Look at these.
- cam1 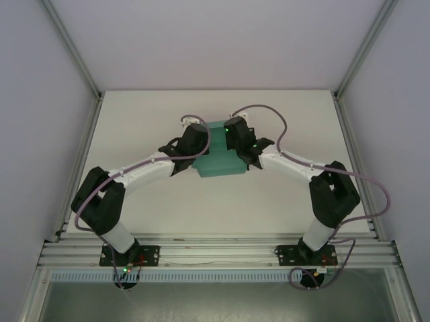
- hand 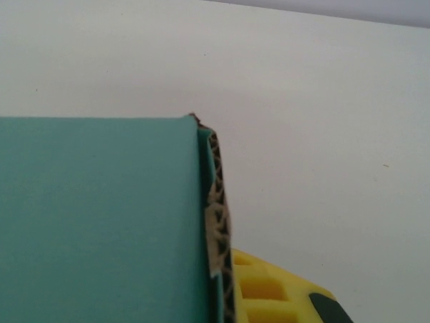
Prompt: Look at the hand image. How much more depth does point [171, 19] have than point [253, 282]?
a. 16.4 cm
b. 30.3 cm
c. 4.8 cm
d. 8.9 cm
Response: b. 30.3 cm

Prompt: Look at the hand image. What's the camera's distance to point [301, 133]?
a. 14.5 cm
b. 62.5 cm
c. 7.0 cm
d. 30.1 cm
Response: d. 30.1 cm

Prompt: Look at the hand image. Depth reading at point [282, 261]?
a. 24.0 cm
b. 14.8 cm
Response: a. 24.0 cm

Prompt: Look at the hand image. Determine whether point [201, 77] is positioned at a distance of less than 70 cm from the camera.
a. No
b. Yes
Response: b. Yes

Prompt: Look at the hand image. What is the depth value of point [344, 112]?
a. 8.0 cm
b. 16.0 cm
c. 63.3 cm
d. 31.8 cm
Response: d. 31.8 cm

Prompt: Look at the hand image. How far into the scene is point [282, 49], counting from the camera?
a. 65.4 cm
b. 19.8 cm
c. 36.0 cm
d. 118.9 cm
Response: c. 36.0 cm

